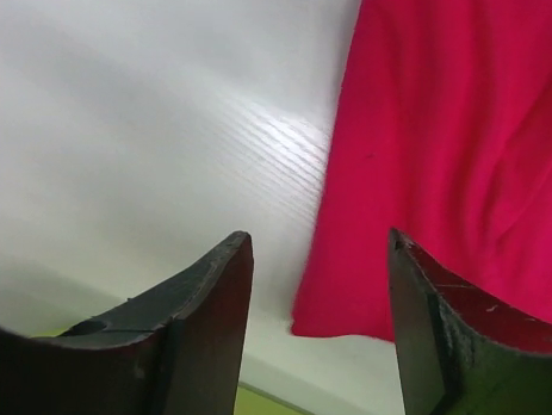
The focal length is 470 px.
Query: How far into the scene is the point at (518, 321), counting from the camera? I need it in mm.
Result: 76
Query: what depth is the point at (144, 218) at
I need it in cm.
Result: 23.2
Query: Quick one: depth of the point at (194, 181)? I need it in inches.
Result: 8.6
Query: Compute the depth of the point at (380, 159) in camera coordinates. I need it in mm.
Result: 198
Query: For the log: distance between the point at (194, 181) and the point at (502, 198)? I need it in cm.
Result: 13.9
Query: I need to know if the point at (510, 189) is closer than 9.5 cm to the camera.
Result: no
